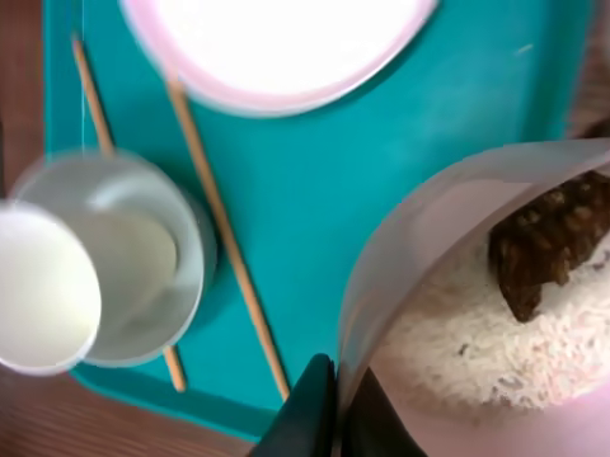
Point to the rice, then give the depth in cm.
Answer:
(544, 343), 12.0 cm

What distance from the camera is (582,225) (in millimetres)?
104

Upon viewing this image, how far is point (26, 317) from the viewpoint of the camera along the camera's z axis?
20.2 cm

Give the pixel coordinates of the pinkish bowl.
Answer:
(442, 241)

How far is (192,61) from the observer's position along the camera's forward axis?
0.790 ft

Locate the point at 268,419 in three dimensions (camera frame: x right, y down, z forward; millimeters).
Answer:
(-23, 125, 272)

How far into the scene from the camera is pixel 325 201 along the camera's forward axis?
0.785 feet

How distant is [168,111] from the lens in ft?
0.86

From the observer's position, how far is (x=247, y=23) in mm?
232

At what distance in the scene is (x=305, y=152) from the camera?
0.24 meters

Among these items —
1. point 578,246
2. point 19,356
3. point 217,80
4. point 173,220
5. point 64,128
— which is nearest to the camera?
point 578,246

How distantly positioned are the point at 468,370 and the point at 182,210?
0.18 meters

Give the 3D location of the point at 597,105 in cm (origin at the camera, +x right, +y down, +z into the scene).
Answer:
(14.0, -5.9, 18.4)

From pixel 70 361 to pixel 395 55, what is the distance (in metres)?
0.22

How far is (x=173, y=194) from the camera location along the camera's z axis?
0.820 feet

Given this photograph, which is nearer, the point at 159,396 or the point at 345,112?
the point at 345,112

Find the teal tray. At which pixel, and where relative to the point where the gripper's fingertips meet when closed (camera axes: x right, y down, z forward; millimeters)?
[442,140], offset (66, -81, 118)

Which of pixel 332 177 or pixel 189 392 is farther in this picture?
pixel 189 392

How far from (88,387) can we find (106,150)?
18.3cm

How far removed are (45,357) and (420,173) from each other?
20.4cm
